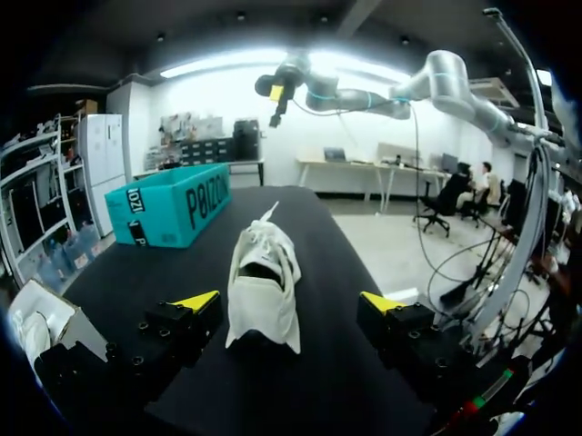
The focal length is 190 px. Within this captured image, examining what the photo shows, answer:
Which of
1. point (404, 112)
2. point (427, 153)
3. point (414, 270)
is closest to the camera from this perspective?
point (404, 112)

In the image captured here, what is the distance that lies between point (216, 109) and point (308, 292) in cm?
335.0

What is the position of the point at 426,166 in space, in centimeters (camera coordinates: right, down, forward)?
(277.5, -118.1, 315.2)

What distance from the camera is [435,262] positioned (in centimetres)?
159.5

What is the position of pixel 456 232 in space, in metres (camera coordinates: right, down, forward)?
(2.610, 0.136, 2.210)

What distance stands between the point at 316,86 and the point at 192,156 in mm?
2694

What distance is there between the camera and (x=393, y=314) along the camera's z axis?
7.1cm

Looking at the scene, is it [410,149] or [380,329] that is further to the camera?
[410,149]

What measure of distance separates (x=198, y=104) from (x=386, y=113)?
3236mm

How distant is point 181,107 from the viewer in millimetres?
2562

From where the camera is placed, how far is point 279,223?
1.836 ft

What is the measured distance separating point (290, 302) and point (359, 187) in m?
3.508

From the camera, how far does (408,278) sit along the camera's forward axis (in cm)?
140.6

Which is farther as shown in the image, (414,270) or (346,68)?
(346,68)

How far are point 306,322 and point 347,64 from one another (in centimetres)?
360.9

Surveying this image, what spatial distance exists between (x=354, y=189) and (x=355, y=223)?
1164mm

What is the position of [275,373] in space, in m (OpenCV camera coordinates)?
(-0.019, 0.173, 0.171)

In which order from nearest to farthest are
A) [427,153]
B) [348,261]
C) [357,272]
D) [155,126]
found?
[357,272]
[348,261]
[155,126]
[427,153]

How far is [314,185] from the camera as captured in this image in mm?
3340

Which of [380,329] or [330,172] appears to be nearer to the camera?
[380,329]

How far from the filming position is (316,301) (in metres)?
0.286

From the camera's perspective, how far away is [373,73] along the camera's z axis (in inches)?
92.44

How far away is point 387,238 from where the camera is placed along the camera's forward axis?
2087 millimetres
